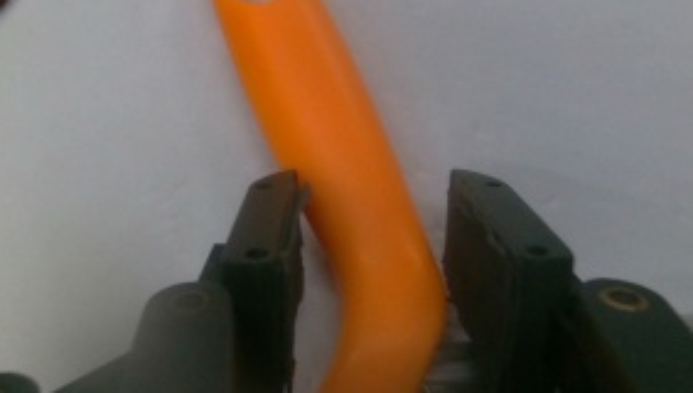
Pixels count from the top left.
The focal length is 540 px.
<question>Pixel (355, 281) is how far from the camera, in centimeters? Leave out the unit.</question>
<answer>8.7</answer>
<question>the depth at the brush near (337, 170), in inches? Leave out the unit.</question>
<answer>3.6</answer>
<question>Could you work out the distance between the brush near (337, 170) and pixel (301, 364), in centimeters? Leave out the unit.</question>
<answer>4.4</answer>
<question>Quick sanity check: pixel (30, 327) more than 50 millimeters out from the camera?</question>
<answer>Yes.</answer>
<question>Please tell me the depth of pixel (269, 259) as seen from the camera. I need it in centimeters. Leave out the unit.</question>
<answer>7.0</answer>
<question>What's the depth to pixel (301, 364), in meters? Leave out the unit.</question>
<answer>0.110</answer>
